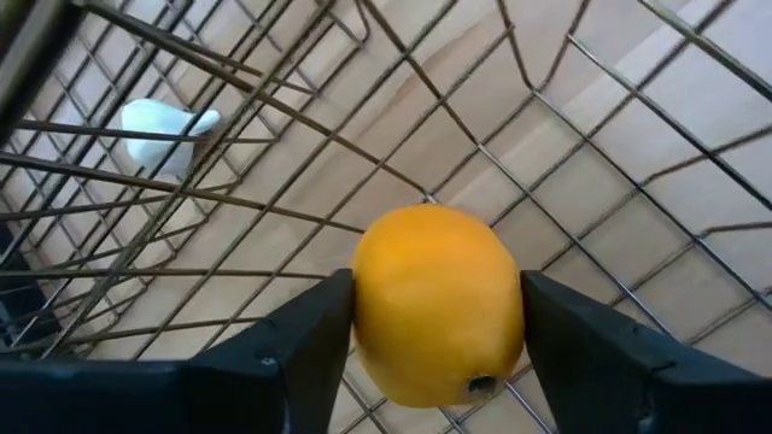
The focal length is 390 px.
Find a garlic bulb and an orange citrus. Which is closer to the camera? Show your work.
Garlic bulb: at (163, 128), depth ≈ 18.5 cm
Orange citrus: at (439, 305), depth ≈ 9.0 cm
Depths: 9.0 < 18.5
Answer: orange citrus
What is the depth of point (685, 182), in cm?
13.8
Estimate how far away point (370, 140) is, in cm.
17.5
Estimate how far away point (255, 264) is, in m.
0.196
